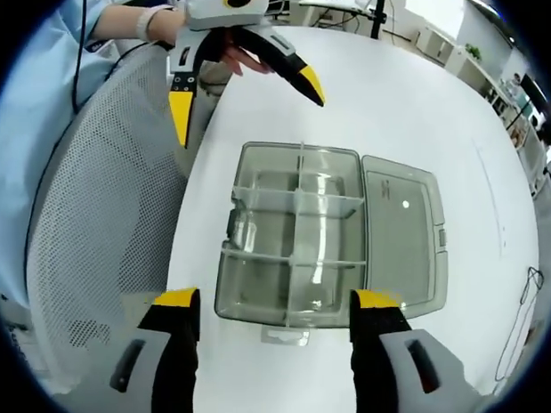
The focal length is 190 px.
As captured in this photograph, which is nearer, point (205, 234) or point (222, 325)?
point (222, 325)

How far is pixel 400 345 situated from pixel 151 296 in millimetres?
280

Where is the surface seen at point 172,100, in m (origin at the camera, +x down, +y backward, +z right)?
(-0.086, -0.118, -0.083)

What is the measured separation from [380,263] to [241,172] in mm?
155

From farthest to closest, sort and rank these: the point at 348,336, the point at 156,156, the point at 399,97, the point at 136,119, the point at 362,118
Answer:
the point at 399,97
the point at 362,118
the point at 156,156
the point at 136,119
the point at 348,336

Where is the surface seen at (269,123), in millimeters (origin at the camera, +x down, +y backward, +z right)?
(-117, -248, -9)

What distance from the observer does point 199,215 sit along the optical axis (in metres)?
0.205

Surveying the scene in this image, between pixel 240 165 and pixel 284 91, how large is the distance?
0.191m

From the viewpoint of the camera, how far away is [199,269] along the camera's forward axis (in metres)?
0.184

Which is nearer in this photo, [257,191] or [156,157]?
[257,191]

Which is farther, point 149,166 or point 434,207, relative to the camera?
point 149,166

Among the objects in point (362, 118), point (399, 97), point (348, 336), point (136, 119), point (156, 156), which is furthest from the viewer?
point (399, 97)

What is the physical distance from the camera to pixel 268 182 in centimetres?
21.4

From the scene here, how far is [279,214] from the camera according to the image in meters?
0.200

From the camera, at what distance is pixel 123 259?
17.5cm

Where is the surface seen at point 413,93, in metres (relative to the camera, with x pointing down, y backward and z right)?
(-0.251, -0.278, 0.306)

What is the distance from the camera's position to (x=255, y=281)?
0.176m

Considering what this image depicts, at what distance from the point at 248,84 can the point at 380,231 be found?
316mm

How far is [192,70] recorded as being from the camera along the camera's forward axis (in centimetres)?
12.1

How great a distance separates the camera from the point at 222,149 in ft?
0.776

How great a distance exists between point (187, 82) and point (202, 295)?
20.5 centimetres

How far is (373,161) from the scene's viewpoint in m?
0.176

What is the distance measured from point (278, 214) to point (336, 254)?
7.3 centimetres
